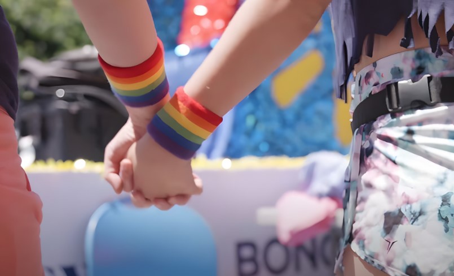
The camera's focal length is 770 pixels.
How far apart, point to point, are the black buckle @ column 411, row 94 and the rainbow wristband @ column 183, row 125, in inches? Around 11.6 inches.
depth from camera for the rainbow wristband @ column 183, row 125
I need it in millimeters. 994 millimeters or so.
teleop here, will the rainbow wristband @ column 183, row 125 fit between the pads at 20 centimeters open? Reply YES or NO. YES
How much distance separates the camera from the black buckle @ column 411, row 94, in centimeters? 87.4 centimeters, roughly.
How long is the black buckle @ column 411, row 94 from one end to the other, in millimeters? Estimated 60 millimeters.
